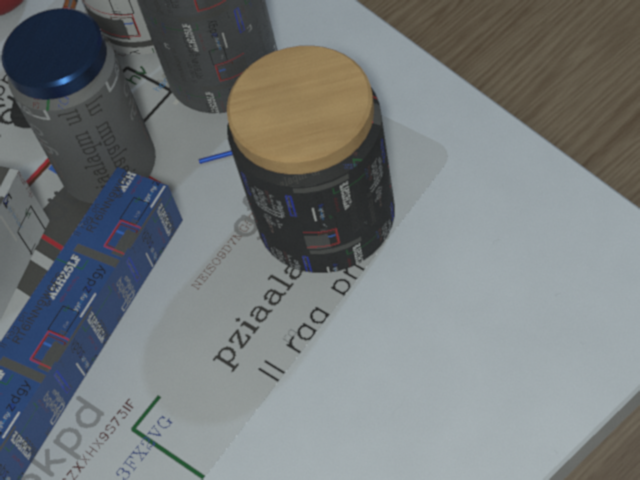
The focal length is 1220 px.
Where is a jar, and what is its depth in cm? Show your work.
Position in the image: (76, 100)
Endpoints: (36, 13), (109, 176)
Size in pixels = √((109 - 36)² + (176 - 13)²) = 179 px
Actual size ≈ 11.2 cm
Distance from the camera = focal length × actual size / size in pixels = 1220 × 11.2 / 179 = 76.3 cm
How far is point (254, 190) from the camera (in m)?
0.699
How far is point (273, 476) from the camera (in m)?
0.696
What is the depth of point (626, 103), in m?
1.847
